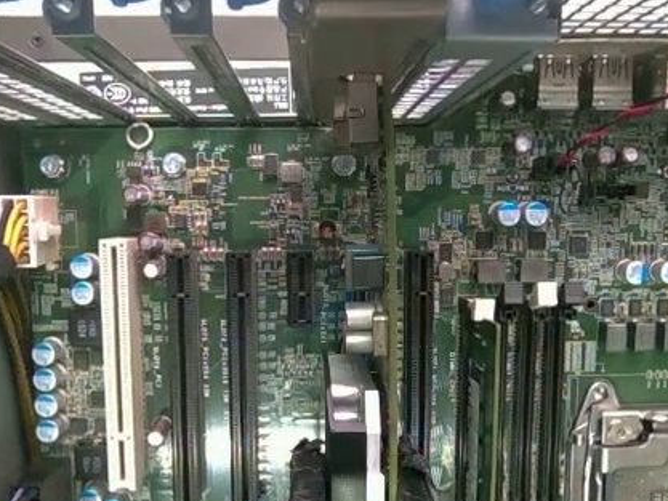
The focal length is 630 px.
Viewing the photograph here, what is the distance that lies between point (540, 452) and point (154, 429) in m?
0.138

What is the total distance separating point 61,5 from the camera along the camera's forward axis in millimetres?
107

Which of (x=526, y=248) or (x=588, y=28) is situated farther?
(x=526, y=248)

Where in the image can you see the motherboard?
[535, 285]

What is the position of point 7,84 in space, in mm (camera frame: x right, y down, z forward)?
(-77, -39, 148)

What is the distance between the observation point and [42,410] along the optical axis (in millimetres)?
211

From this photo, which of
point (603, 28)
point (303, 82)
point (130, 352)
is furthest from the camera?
point (130, 352)

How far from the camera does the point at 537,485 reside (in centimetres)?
22.6

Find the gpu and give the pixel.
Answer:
[356, 461]

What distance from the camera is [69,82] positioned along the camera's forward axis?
151 mm

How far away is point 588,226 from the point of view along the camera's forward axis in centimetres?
22.4

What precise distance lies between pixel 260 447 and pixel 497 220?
0.381 feet

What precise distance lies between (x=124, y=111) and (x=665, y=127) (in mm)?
181

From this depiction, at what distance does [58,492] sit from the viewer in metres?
0.208

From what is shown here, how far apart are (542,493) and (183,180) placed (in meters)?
0.171

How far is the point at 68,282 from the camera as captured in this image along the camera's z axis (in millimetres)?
217

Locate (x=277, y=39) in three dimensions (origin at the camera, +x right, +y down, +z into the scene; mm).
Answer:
(-11, -40, 119)

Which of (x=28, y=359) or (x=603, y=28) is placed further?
(x=28, y=359)

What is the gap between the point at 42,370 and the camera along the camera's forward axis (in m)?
0.211
